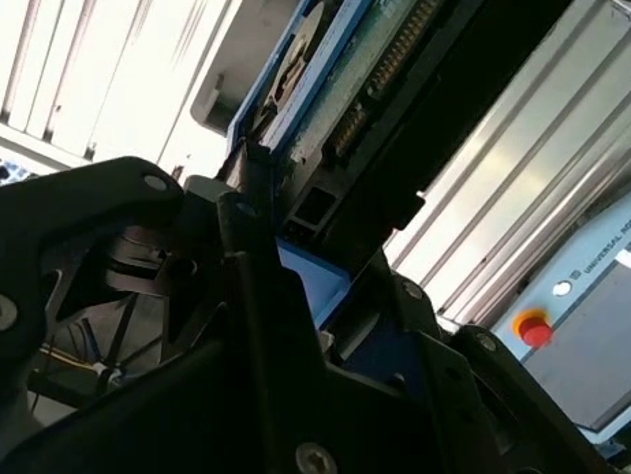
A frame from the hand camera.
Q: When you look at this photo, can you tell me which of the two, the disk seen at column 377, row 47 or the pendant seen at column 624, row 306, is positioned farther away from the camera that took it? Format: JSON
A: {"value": "pendant"}
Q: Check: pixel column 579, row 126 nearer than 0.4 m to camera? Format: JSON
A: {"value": false}
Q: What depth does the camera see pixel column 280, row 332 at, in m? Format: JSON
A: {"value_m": 0.083}
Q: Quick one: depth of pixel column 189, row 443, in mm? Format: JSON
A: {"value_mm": 67}
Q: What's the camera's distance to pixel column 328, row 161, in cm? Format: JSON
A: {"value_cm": 12.4}
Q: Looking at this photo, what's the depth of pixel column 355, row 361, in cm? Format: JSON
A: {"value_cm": 12.3}
